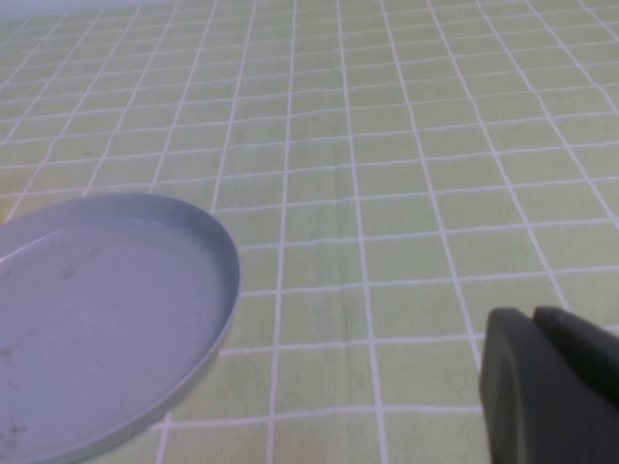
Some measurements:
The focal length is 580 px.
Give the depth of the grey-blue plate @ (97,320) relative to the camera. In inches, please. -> I'd estimate 13.1 inches.
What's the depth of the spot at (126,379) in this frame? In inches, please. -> Somewhere near 11.8 inches.
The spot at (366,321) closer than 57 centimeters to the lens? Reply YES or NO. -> YES
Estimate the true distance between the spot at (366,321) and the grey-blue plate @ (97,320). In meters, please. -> About 0.151 meters.
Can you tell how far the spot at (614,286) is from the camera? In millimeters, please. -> About 324 millimeters.
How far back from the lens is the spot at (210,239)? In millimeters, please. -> Roughly 370 millimeters from the viewpoint.
